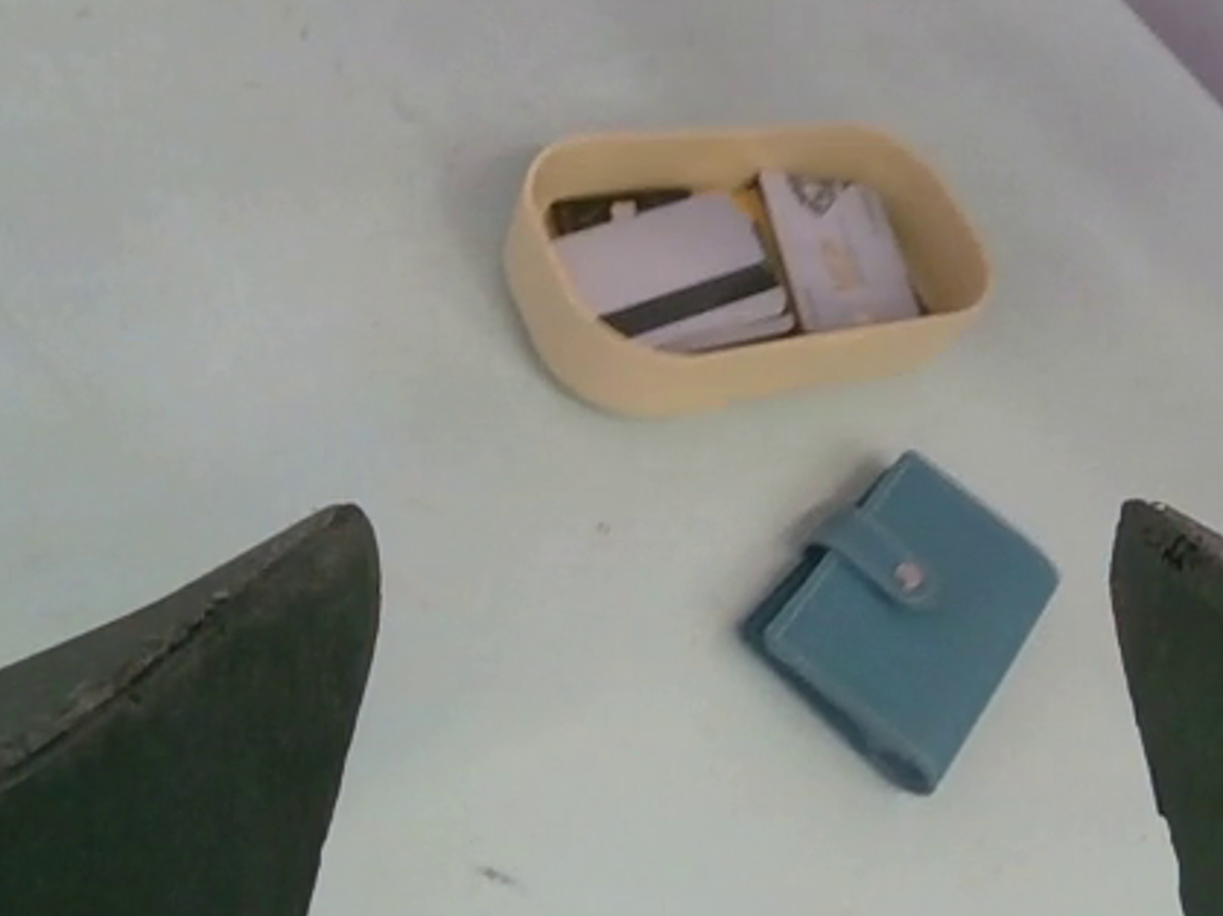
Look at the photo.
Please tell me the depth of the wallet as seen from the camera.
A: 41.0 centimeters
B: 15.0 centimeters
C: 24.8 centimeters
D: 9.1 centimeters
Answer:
A
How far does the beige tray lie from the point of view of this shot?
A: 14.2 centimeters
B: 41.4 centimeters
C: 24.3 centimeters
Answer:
B
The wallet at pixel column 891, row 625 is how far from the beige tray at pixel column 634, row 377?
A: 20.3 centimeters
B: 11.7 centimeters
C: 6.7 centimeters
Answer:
B
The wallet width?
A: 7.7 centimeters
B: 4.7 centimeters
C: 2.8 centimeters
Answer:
A
